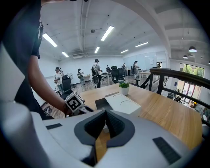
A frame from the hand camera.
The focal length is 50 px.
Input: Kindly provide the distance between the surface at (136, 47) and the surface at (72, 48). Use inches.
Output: About 244.3 in
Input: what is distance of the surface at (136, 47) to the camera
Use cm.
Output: About 410.0 cm
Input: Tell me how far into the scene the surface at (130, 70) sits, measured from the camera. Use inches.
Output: About 215.7 in
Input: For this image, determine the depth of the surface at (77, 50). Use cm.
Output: About 365.9 cm
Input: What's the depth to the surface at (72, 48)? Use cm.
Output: About 313.2 cm
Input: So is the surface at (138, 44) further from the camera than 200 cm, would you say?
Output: Yes
